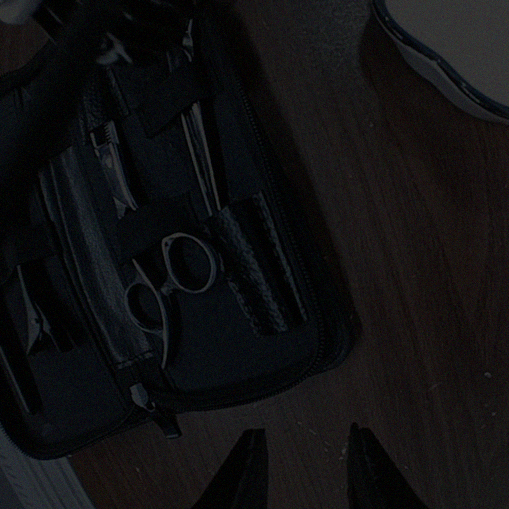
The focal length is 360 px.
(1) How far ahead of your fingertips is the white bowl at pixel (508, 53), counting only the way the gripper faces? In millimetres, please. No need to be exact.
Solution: 40 millimetres in the pointing direction.
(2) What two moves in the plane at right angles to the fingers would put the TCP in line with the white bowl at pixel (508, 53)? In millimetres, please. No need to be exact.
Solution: Move 61 millimetres to the right and 108 millimetres up.
